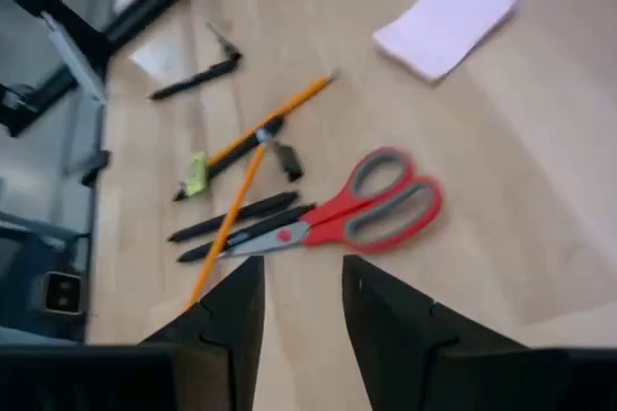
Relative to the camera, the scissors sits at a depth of two hundred sixty millimetres.
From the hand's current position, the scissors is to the right.
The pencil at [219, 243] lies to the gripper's left.
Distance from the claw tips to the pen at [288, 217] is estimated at one hundred eighty-one millimetres.
